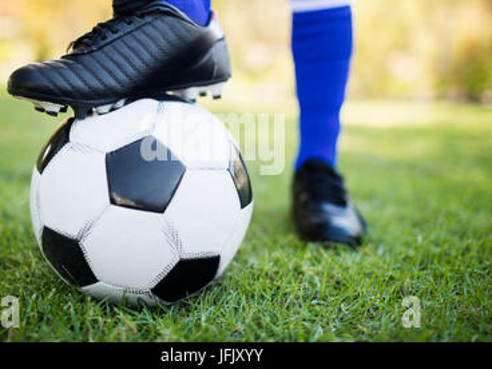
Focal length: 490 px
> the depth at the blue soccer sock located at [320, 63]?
Around 705 mm.
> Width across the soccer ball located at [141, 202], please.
Around 215 mm.
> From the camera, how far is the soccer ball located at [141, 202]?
Around 467 mm.
